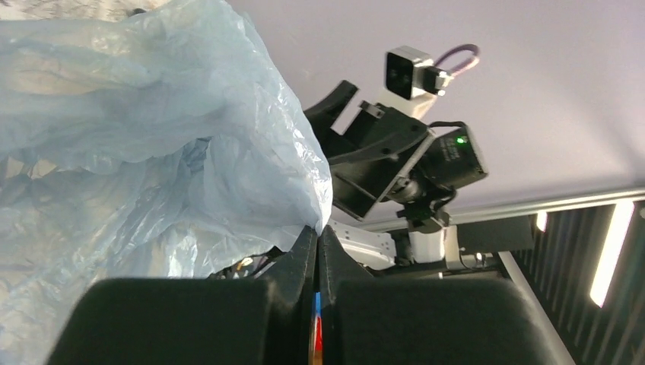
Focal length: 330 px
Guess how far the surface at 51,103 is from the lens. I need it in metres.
approximately 0.159 metres

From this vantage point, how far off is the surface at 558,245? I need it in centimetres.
approximately 361.1 centimetres

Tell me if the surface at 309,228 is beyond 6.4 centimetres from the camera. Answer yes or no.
yes

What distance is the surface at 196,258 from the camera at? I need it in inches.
approximately 8.1 inches

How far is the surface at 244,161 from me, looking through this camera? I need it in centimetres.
approximately 15.4 centimetres

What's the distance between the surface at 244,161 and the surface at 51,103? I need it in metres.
approximately 0.101 metres

